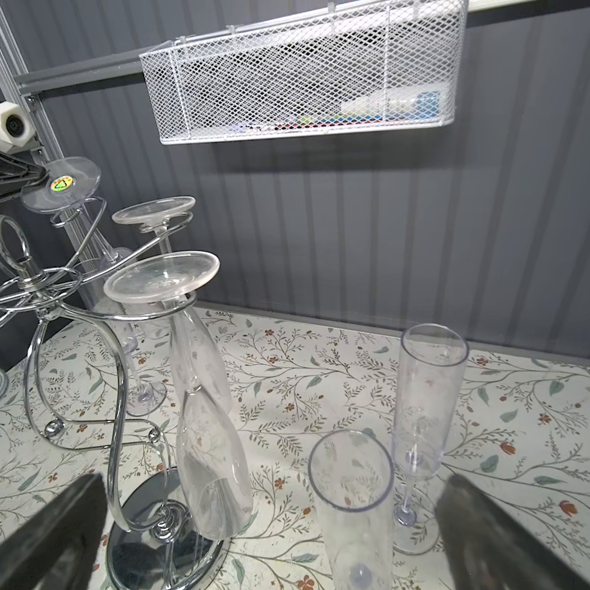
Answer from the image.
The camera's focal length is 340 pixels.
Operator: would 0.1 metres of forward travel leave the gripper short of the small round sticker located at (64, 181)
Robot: Yes.
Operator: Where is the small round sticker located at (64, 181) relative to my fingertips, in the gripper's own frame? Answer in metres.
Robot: You'd move 0.185 metres to the left, 0.036 metres up and 0.264 metres forward.
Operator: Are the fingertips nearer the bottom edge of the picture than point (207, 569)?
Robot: No.
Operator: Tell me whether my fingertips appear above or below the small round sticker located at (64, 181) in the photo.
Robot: The fingertips appear below the small round sticker located at (64, 181) in the photo.
